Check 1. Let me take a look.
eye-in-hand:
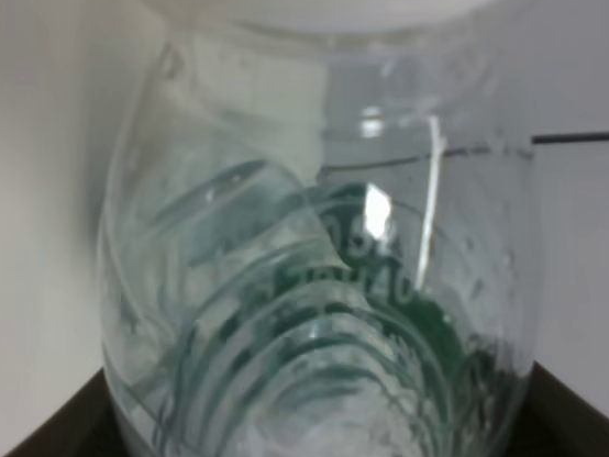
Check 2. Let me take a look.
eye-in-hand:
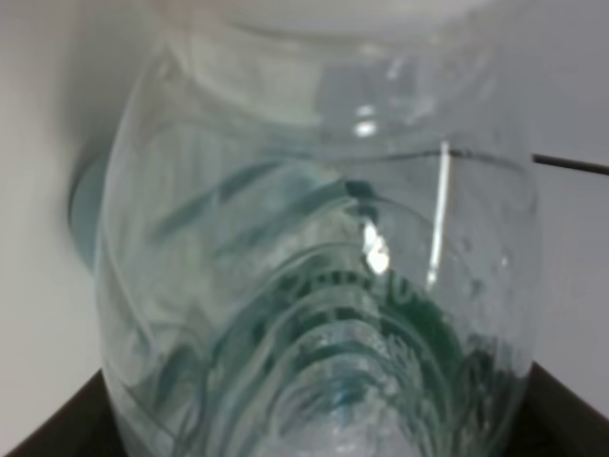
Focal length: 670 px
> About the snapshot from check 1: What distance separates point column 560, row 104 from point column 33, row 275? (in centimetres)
23.5cm
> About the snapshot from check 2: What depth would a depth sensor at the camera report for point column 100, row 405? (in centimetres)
10.5cm
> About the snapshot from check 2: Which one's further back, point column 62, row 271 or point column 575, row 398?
point column 62, row 271
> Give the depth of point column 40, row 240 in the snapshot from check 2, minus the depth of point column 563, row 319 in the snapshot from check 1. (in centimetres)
-7.9cm
